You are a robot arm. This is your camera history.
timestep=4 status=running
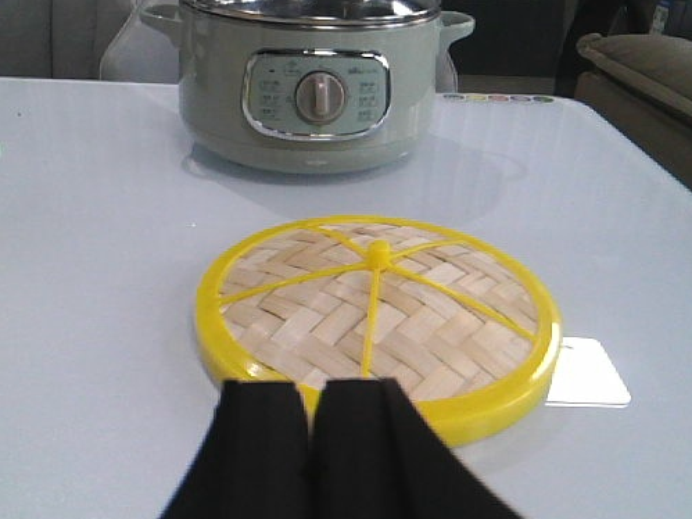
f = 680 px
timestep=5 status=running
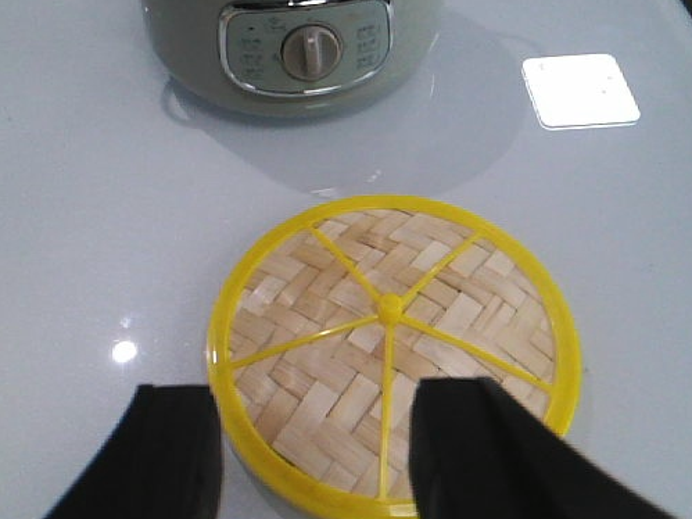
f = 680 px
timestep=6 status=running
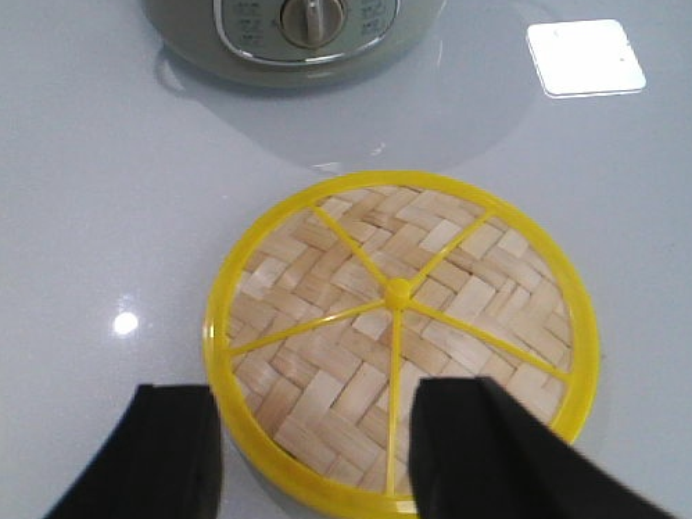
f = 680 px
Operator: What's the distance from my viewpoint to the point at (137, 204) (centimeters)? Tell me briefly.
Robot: The depth of the point at (137, 204) is 46.2 cm.
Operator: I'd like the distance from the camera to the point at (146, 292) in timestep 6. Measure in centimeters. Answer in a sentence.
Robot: Measured from the camera, the point at (146, 292) in timestep 6 is 42.4 cm away.
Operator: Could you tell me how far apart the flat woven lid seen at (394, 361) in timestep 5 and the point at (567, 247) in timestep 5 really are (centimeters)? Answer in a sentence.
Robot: The straight-line distance between the flat woven lid seen at (394, 361) in timestep 5 and the point at (567, 247) in timestep 5 is 17.1 cm.
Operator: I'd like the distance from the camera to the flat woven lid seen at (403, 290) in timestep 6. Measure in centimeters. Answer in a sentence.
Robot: The picture puts the flat woven lid seen at (403, 290) in timestep 6 at a depth of 37.0 cm.
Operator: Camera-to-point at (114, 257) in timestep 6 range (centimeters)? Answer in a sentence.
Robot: The point at (114, 257) in timestep 6 sits 43.8 cm from the camera.
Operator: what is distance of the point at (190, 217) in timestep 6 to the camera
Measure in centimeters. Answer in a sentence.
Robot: The camera is separated from the point at (190, 217) in timestep 6 by 45.7 cm.
